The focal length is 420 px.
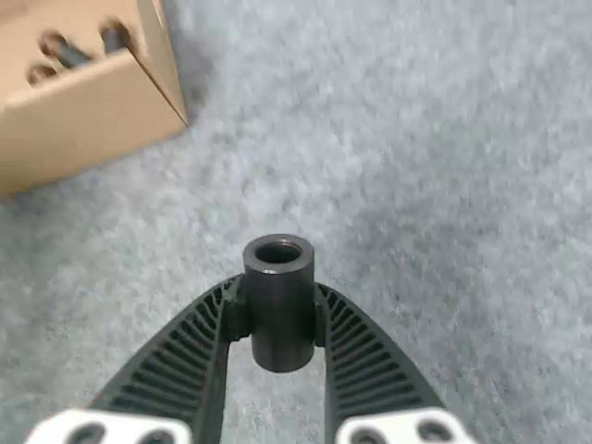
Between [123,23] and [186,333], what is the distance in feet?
1.060

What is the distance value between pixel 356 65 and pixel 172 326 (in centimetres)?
23.3

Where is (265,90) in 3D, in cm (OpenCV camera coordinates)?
(-2.7, -9.1, 28.7)

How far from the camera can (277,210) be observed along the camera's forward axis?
0.251 m

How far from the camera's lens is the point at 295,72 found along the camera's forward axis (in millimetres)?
288

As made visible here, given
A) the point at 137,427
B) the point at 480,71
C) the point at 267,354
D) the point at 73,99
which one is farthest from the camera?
the point at 480,71

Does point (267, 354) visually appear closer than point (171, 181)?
Yes

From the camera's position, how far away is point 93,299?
0.819ft

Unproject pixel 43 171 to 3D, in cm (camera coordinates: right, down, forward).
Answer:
(-17.2, -3.3, 27.6)

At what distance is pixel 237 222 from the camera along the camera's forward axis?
0.830 feet

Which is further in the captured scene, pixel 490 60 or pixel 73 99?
pixel 490 60

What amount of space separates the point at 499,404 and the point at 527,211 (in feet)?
0.330

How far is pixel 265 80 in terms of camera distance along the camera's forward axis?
0.291 metres

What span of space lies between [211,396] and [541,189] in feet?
0.699

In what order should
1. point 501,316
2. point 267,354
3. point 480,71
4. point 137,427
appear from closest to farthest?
1. point 137,427
2. point 267,354
3. point 501,316
4. point 480,71

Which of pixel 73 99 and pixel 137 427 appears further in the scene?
pixel 73 99

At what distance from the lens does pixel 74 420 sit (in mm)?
72

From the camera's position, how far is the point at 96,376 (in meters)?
0.231

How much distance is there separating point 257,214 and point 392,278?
88 mm

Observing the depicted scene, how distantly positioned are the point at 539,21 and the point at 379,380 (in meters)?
0.279

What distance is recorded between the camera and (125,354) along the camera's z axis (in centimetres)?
23.3

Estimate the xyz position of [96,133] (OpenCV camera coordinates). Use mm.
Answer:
(-129, -55, 260)

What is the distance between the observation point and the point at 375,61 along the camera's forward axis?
280 mm
